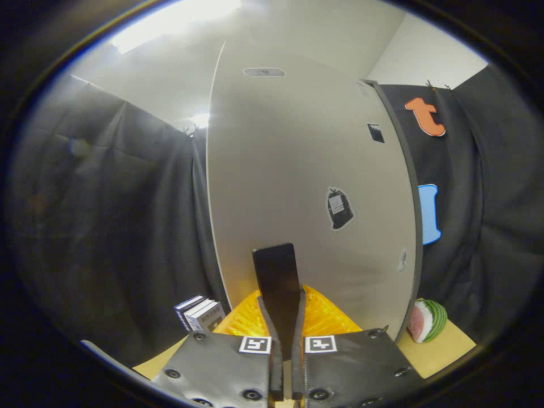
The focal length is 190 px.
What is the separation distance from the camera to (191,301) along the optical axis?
1.842 feet

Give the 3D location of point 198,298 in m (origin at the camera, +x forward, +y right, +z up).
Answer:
(0.604, -0.301, -0.418)

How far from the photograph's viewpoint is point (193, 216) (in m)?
1.091

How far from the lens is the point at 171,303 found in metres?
0.698

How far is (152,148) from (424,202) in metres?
1.433

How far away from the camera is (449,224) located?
59.0 centimetres

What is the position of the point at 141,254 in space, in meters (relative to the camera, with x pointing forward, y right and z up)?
(0.672, -0.607, -0.251)

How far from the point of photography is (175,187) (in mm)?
996

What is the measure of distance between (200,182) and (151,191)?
0.369 metres

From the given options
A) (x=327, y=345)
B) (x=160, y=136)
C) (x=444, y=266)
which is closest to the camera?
(x=327, y=345)

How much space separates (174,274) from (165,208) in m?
0.398

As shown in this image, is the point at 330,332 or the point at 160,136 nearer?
the point at 330,332

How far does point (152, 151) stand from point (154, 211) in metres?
0.378

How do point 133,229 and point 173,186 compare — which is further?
point 173,186

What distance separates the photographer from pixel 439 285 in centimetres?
57.9

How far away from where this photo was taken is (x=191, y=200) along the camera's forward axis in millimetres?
1105

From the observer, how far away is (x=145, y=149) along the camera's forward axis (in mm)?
788
